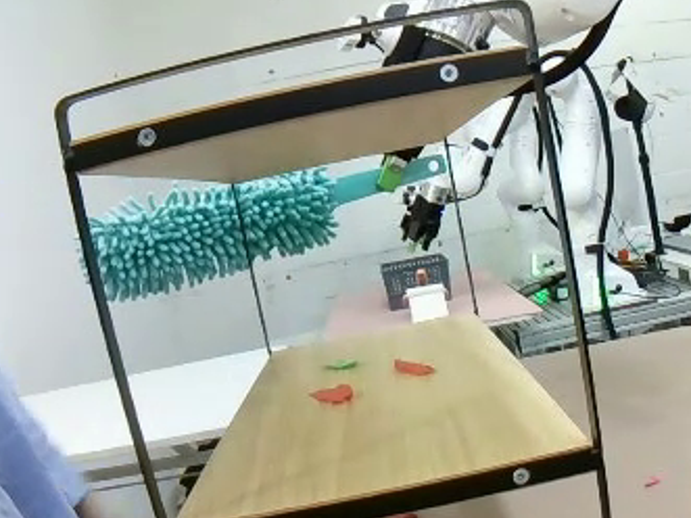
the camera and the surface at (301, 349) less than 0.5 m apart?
No.

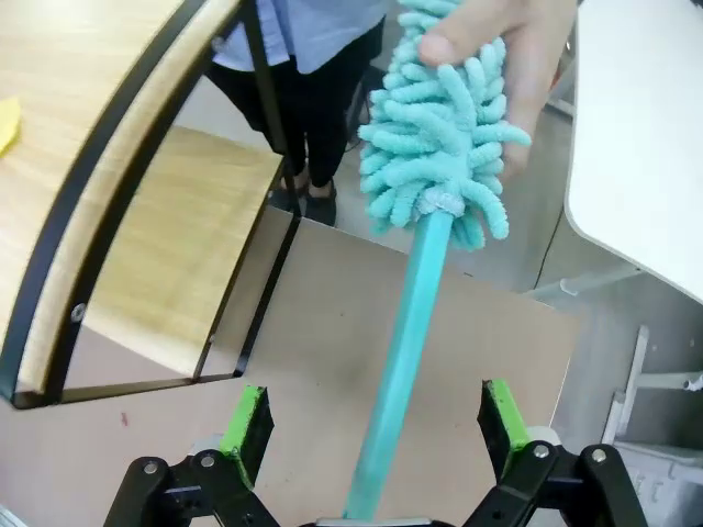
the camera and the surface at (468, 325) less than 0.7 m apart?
Yes.

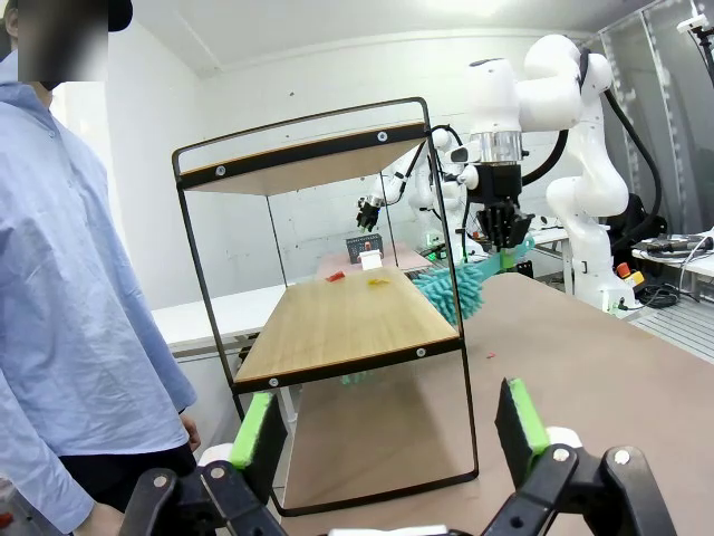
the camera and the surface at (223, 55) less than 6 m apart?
Yes.

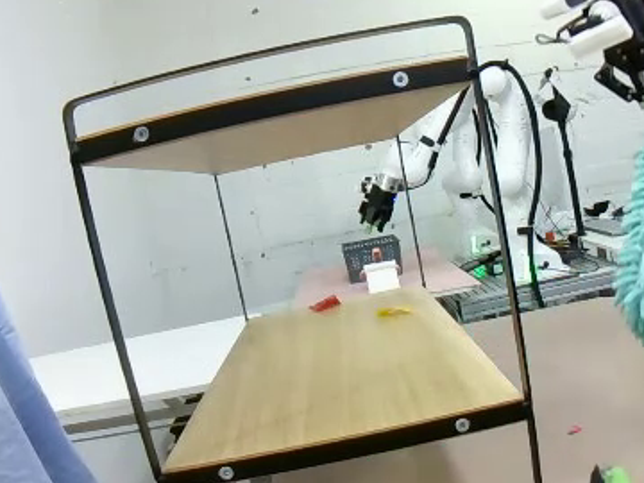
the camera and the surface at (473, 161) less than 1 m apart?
No.

